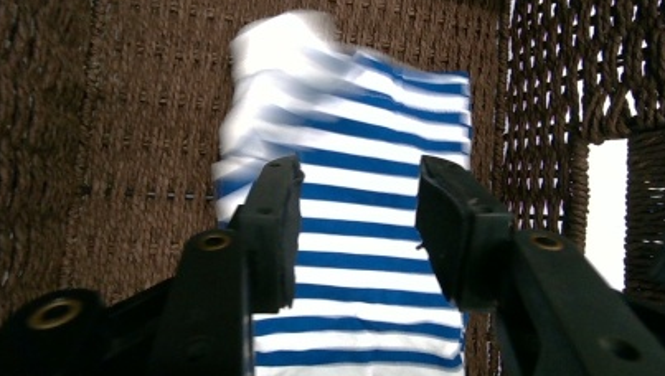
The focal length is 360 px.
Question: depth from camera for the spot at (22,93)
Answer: 135 mm

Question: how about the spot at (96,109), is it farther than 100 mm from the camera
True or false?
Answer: true

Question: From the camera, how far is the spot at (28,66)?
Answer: 138 mm

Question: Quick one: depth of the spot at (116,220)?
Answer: 189 mm

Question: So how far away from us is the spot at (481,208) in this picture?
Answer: 77 mm

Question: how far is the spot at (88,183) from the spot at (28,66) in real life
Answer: 67 mm

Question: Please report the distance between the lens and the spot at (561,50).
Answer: 202 mm

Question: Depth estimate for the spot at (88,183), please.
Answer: 186 mm

